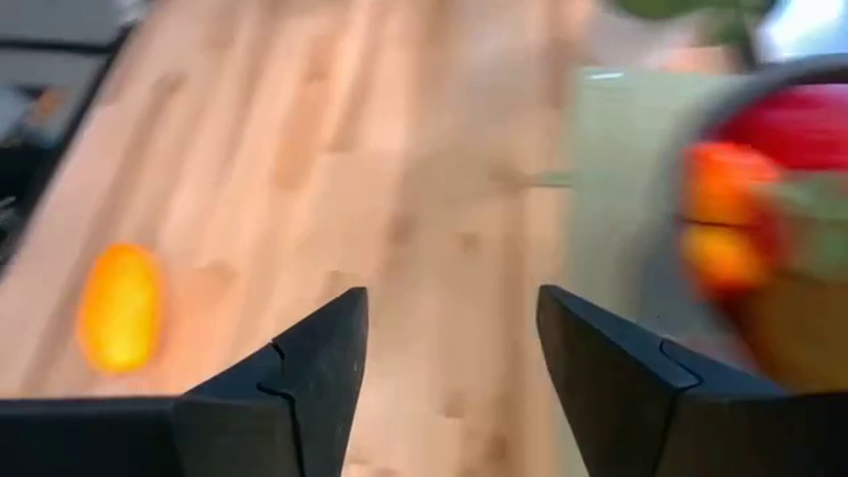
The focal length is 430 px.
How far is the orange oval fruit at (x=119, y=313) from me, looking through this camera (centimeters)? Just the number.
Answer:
34.8
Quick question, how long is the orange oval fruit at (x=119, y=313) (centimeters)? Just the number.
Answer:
11.0
